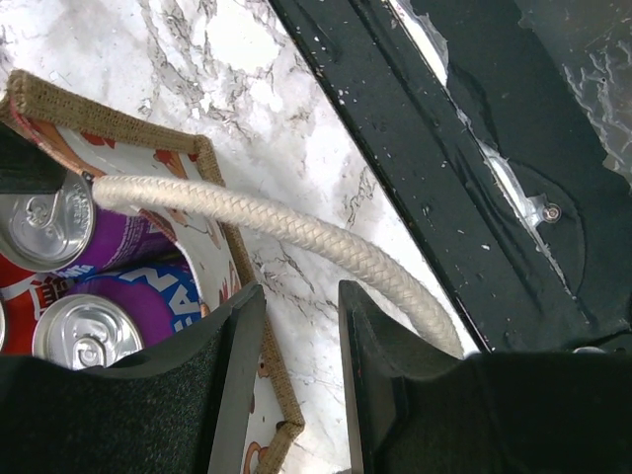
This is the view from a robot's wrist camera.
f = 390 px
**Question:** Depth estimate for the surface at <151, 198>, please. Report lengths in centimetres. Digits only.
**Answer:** 11.0

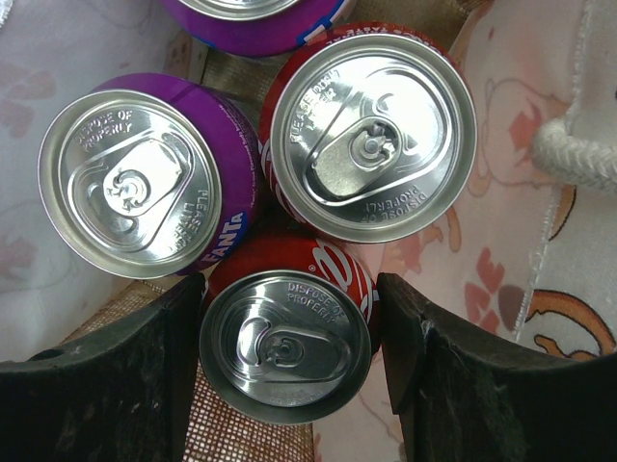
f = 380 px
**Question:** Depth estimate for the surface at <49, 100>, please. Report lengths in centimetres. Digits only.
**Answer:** 11.9

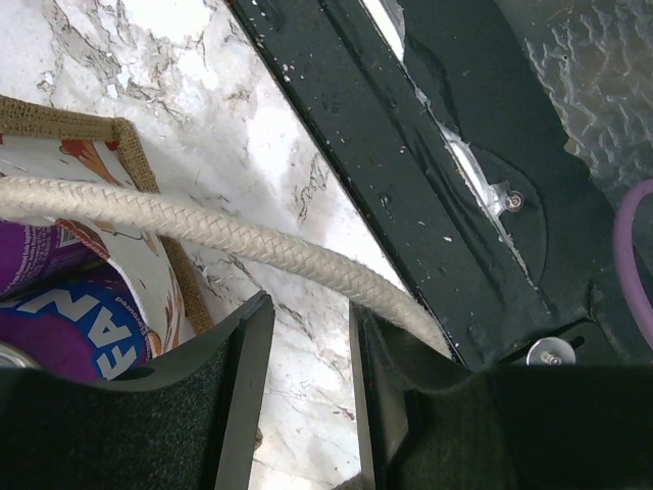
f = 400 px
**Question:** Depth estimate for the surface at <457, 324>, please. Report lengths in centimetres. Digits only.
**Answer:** 25.1

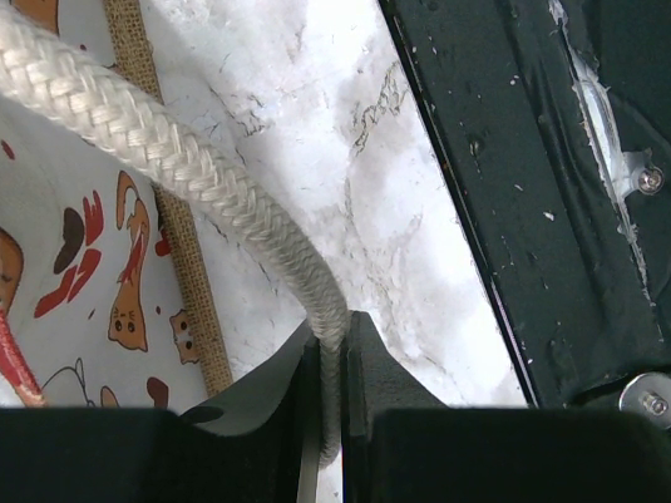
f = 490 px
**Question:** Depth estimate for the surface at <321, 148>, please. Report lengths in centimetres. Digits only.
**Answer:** 21.6

